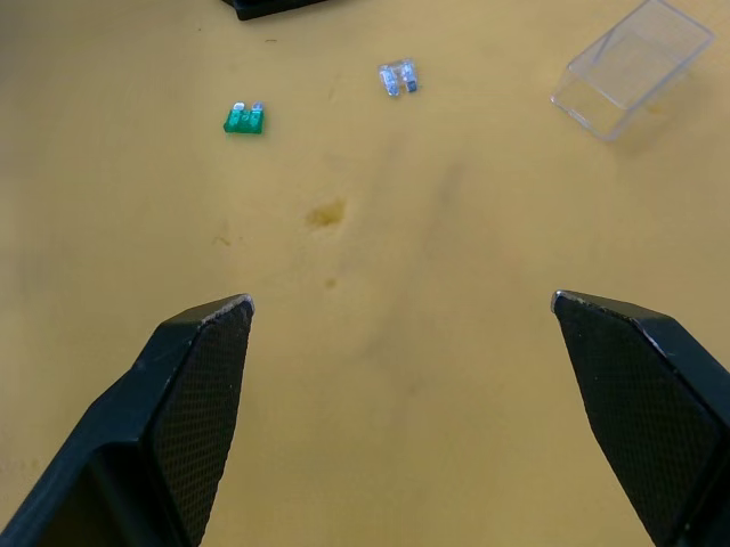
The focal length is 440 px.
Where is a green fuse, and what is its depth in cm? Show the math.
Location: (242, 120)
Edge pixels: (227, 118), (264, 118)
Size in pixels = 264 - 227 = 37 px
True size ≈ 1.9 cm
Depth = focal length · true size / size in pixels = 440 · 1.9 / 37 = 22.6 cm
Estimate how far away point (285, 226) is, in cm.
20.5
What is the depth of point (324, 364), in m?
0.178
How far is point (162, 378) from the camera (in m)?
0.063
